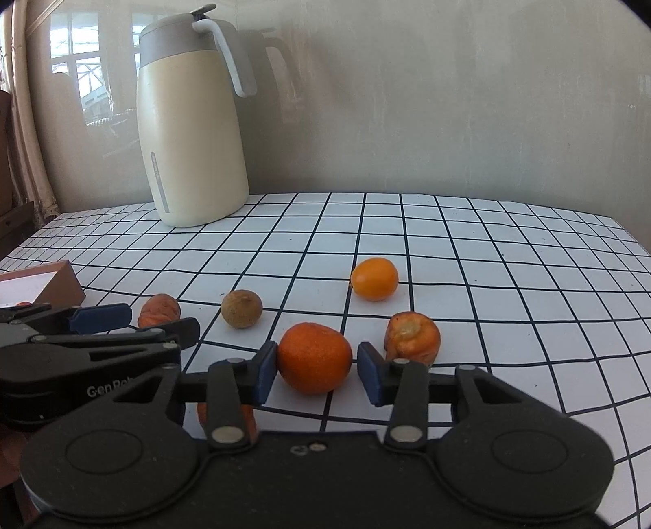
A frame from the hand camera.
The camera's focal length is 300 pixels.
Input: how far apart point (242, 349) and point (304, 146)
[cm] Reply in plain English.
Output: Straight line: 31.7 cm.
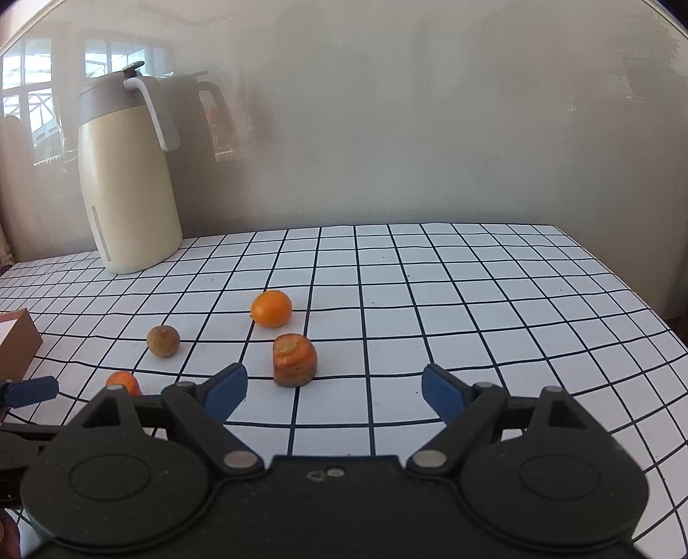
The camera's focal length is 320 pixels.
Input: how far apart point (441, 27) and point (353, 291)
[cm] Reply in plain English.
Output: Straight line: 38.8 cm.
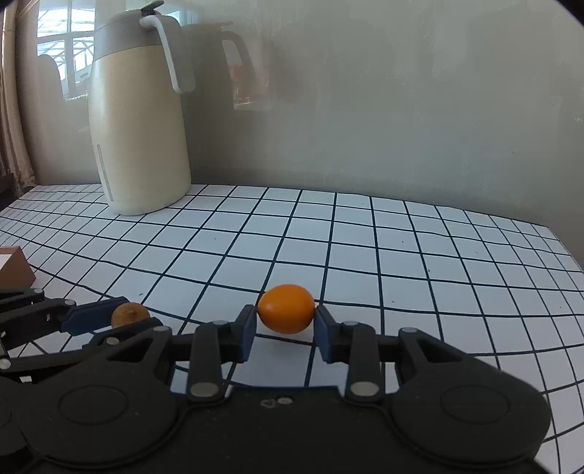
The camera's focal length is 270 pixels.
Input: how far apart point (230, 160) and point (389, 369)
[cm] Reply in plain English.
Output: Straight line: 35.9 cm.
